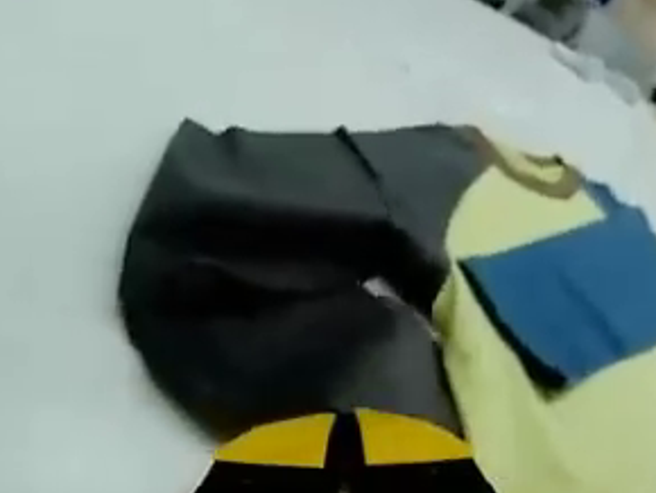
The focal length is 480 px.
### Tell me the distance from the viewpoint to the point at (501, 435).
18 cm

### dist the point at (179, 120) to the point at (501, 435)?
22 cm

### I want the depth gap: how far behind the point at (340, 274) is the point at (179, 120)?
4 cm

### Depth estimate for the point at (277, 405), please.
15 cm

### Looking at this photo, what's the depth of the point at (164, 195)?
19 cm

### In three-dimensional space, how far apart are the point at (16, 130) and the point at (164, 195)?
9 cm

